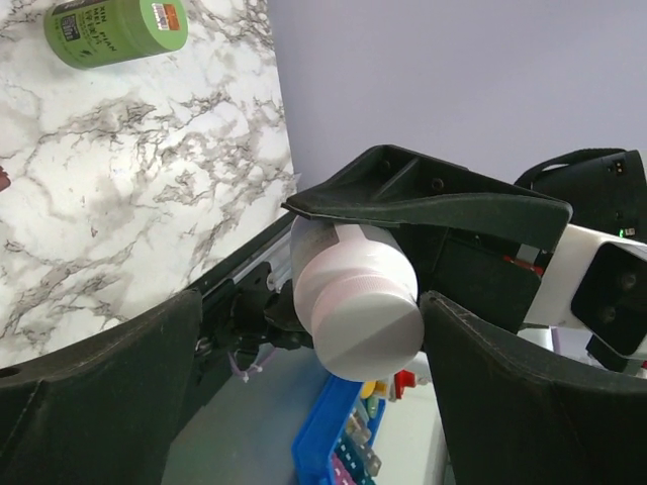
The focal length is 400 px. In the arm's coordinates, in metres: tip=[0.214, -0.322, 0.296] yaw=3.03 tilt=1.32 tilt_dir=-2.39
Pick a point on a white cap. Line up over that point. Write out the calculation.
White cap: pixel (367, 318)
Where the gripper would land: (309, 297)
Error right in the image: about -0.007 m, after correcting for the viewing angle (in raw pixels, the point is right of the landing spot)
Error up in the image: about -0.005 m
Image right, in the arm's axes = (cos(yaw), sin(yaw)) = (cos(3.03), sin(3.03)) = (-0.994, 0.111)
Image up, in the arm's axes = (-sin(yaw), cos(yaw)) = (-0.111, -0.994)
Move = error right * image right + error up * image up = -0.007 * (-0.994, 0.111) + (-0.005) * (-0.111, -0.994) = (0.008, 0.004) m
Goal = tip + move = (0.214, -0.322) + (0.008, 0.004) = (0.222, -0.318) m
Distance to move = sqrt(0.008^2 + 0.004^2) = 0.009 m
Lined up before the move (within 0.02 m)? 0.009 < 0.02, so yes
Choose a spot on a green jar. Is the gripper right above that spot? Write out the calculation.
Green jar: pixel (88, 32)
Where the gripper would land: (309, 297)
Error right in the image: about 0.086 m, after correcting for the viewing angle (in raw pixels, the point is left of the landing spot)
Error up in the image: about 0.179 m
Image right, in the arm's axes = (cos(yaw), sin(yaw)) = (cos(3.03), sin(3.03)) = (-0.994, 0.111)
Image up, in the arm's axes = (-sin(yaw), cos(yaw)) = (-0.111, -0.994)
Move = error right * image right + error up * image up = 0.086 * (-0.994, 0.111) + 0.179 * (-0.111, -0.994) = (-0.105, -0.168) m
Goal = tip + move = (0.214, -0.322) + (-0.105, -0.168) = (0.109, -0.490) m
Distance to move = sqrt((-0.105)^2 + (-0.168)^2) = 0.198 m
Lined up (within 0.02 m)? 0.198 >= 0.02, so no
